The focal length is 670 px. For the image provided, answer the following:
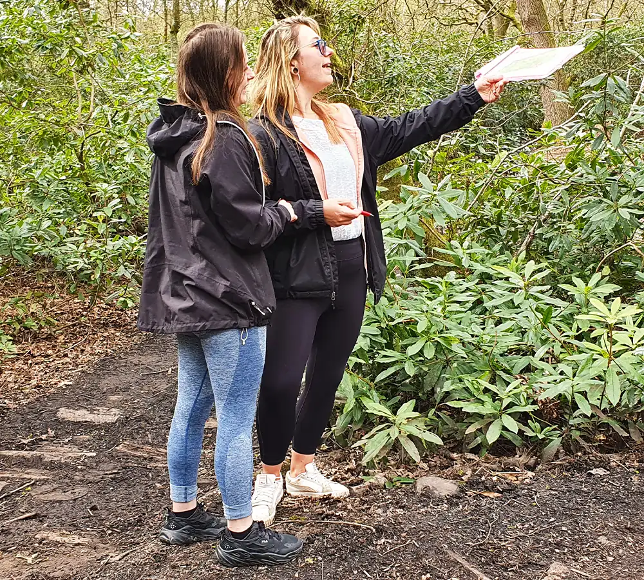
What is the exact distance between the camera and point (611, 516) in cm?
262

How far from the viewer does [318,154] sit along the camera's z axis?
244 cm

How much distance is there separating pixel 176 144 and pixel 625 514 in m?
2.17

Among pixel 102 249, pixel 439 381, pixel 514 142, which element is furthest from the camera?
pixel 514 142

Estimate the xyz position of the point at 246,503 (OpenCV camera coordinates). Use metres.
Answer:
(-0.25, 0.72, 2.27)

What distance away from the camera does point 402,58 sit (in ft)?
27.7

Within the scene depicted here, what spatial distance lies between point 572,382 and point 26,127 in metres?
4.64

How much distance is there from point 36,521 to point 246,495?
3.81 ft

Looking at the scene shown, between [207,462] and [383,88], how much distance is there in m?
5.80

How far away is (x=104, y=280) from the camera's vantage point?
5980mm

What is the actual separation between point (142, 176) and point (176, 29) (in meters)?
8.39

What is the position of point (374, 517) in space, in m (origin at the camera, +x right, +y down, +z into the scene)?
(0.21, 0.91, 2.69)

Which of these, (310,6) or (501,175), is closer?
(501,175)

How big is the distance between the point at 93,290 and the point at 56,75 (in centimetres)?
190

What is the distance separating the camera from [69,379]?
16.9 ft

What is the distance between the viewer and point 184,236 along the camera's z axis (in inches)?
81.7

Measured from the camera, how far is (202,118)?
2.04 metres

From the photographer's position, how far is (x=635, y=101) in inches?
154

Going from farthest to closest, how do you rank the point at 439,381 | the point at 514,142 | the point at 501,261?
the point at 514,142
the point at 501,261
the point at 439,381

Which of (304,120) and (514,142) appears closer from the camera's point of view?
(304,120)

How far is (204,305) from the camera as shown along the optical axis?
6.66 feet

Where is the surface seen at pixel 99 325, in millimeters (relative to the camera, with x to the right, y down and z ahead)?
(-2100, 337, 6359)

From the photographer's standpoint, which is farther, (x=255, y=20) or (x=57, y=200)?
(x=255, y=20)
